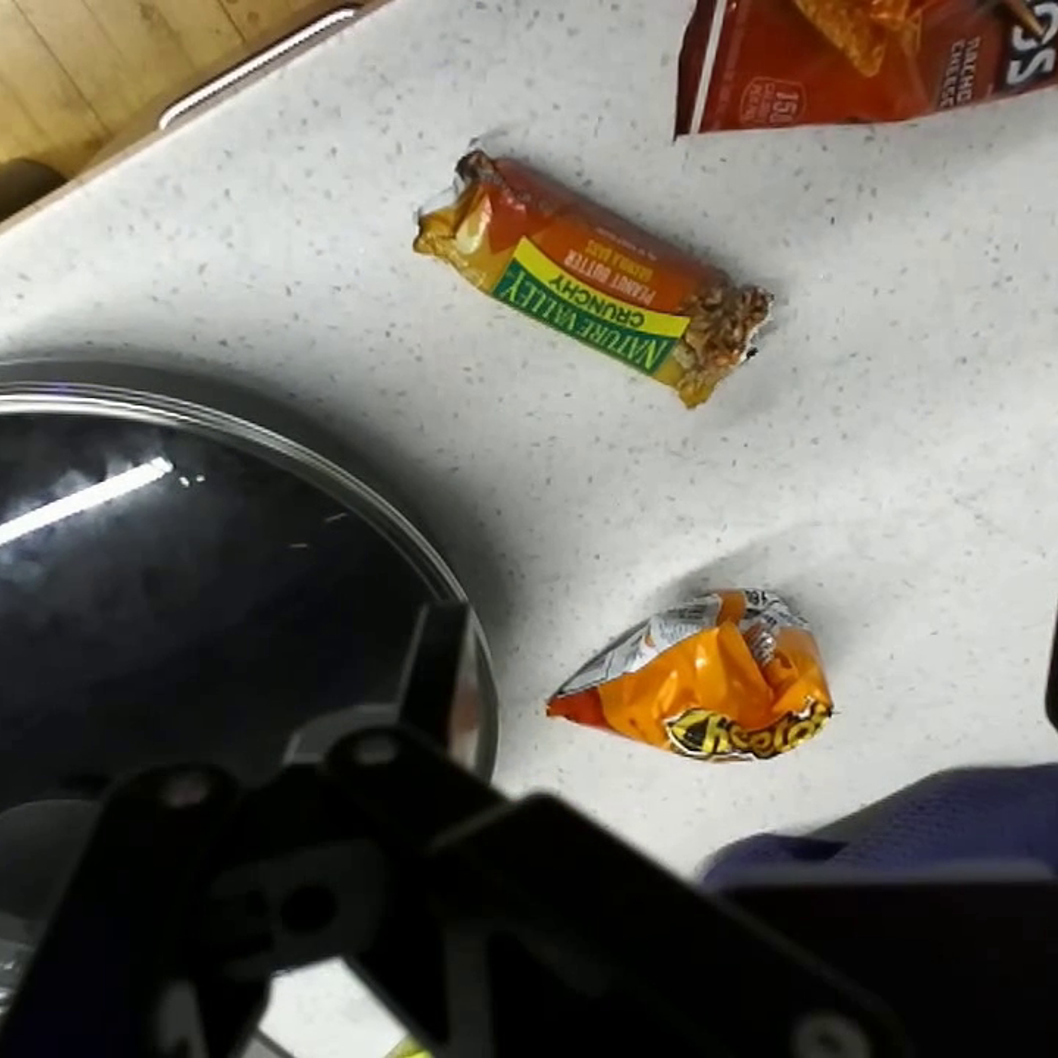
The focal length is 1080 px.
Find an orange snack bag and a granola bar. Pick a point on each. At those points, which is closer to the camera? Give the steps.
Orange snack bag: pixel (736, 682), depth ≈ 42.2 cm
Granola bar: pixel (589, 279), depth ≈ 34.9 cm
Depths: 34.9 < 42.2
Closer to the camera: granola bar
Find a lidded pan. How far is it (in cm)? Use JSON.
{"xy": [55, 634], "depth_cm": 40.4}
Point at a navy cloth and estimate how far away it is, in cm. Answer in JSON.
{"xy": [979, 814], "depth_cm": 53.4}
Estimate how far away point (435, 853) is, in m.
0.10
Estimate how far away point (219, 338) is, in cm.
37.7
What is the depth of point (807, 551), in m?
0.46
